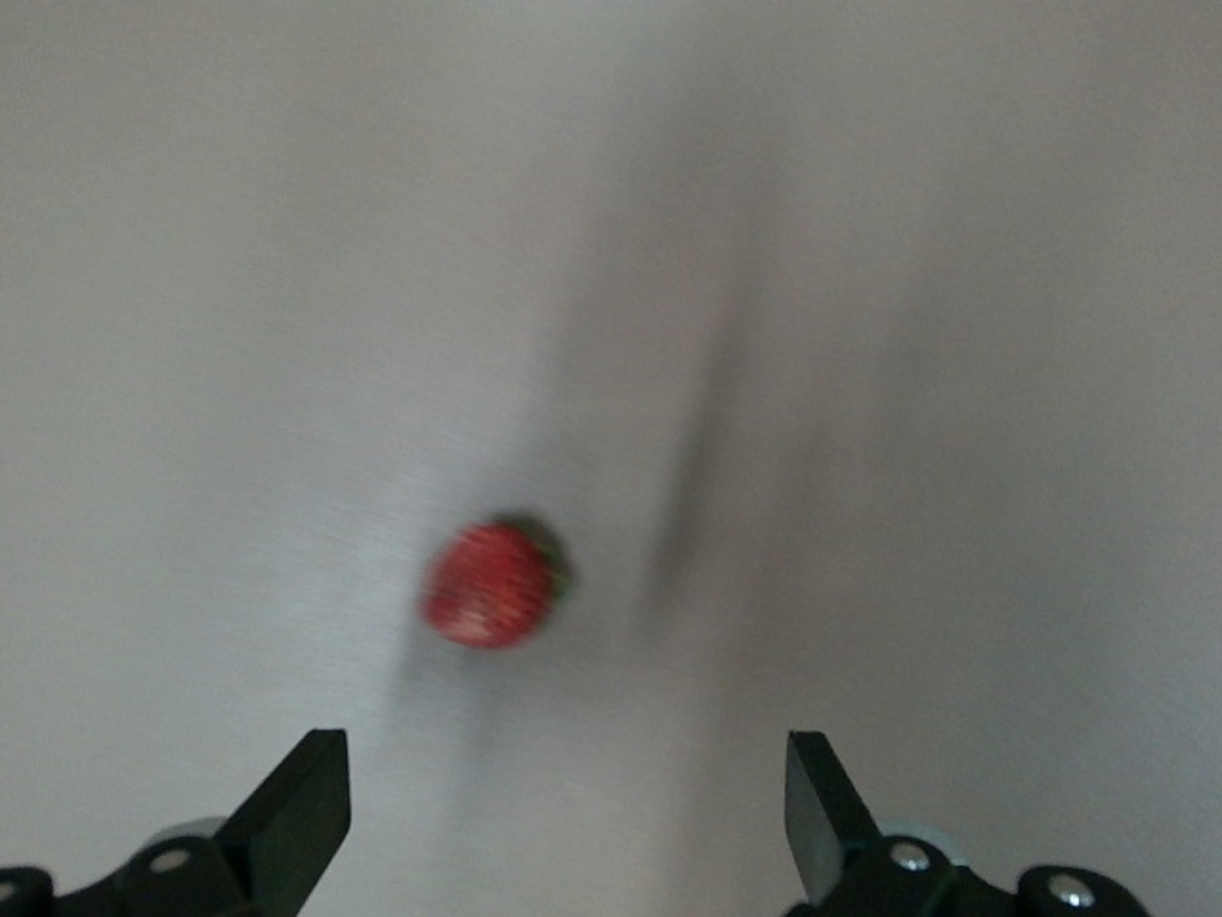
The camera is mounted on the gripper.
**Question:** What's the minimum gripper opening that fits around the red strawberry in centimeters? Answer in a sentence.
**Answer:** The physical width of the red strawberry comes out to 3 centimeters.

